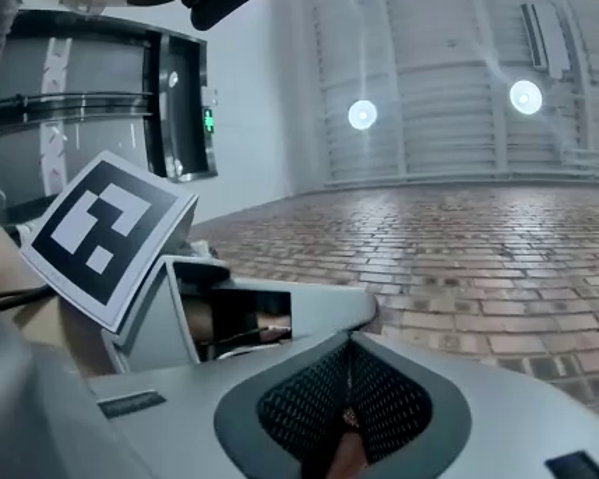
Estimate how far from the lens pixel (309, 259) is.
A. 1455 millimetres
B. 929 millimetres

B

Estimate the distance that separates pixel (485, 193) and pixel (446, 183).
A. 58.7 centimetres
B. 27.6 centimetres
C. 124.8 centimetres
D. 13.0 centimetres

C

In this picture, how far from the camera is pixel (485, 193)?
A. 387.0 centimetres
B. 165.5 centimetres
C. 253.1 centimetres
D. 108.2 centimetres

B

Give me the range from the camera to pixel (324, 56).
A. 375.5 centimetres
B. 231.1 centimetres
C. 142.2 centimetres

A

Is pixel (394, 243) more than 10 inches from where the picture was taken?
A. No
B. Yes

B

